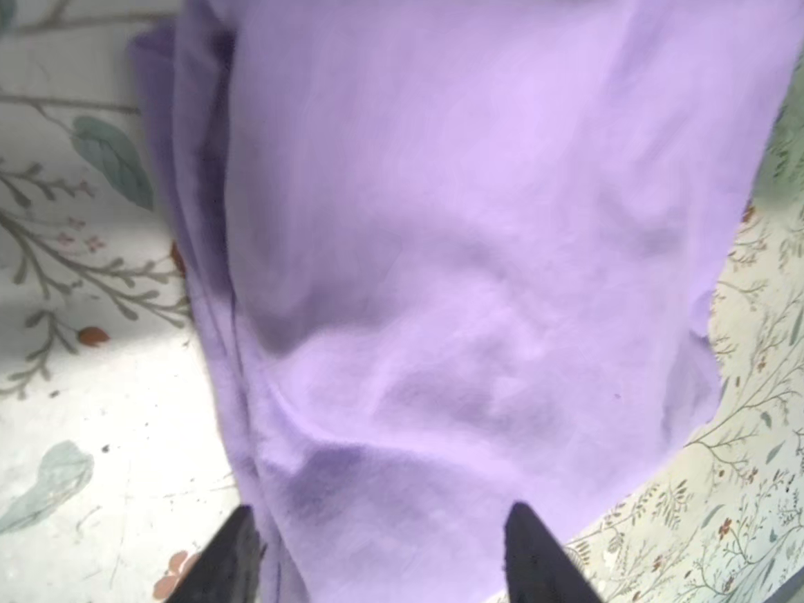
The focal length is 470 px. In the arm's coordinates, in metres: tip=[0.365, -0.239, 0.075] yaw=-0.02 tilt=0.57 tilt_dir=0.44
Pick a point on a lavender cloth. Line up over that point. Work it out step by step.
Lavender cloth: at (459, 155)
Spot straight below the gripper: (306, 442)
Error right in the picture ≈ 0.039 m
Error up in the picture ≈ 0.071 m
Picture right, in the arm's axes = (cos(yaw), sin(yaw)) = (cos(-0.02), sin(-0.02)) = (1.000, -0.020)
Picture up, in the arm's axes = (-sin(yaw), cos(yaw)) = (0.020, 1.000)
Move = error right · picture right + error up · picture up = 0.039 · (1.000, -0.020) + 0.071 · (0.020, 1.000) = (0.040, 0.070) m
Goal = tip + move = (0.365, -0.239) + (0.040, 0.070) = (0.405, -0.169) m
Distance to move = √(0.040² + 0.070²) = 0.081 m
Lined up before moving (within 0.02 m)? 0.081 ≥ 0.02, so no
